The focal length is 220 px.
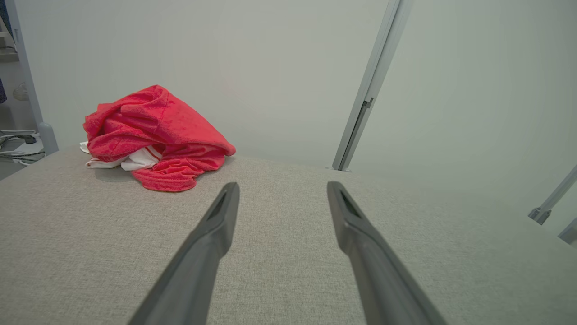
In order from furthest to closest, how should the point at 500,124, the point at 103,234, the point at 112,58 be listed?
1. the point at 500,124
2. the point at 112,58
3. the point at 103,234

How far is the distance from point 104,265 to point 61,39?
29.45 inches

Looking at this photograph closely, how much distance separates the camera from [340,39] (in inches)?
24.73

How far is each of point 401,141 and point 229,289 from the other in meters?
0.791

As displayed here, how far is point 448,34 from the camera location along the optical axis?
2.095 feet

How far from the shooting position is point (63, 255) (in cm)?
20.2

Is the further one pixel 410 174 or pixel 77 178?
pixel 410 174

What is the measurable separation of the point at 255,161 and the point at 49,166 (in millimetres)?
333

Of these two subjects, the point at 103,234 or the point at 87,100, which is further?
the point at 87,100

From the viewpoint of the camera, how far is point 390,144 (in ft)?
2.667

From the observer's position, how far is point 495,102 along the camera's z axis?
2.443ft

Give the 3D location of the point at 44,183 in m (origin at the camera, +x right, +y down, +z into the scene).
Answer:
(-0.336, 0.015, 0.285)

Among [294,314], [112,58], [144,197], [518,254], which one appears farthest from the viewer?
[112,58]

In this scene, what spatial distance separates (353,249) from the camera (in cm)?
7.5

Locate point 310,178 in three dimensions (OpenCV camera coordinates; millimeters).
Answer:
(40, 12, 436)

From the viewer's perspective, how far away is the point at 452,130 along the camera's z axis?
0.792 meters

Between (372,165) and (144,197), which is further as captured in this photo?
(372,165)

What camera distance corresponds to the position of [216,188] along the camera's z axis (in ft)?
1.110

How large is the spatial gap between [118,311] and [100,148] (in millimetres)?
213

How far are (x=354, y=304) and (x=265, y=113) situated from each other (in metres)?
0.610

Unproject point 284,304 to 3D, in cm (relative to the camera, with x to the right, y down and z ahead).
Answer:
(-0.5, 12.5, 20.7)

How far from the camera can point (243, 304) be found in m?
0.200

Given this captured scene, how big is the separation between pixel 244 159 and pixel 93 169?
0.248m
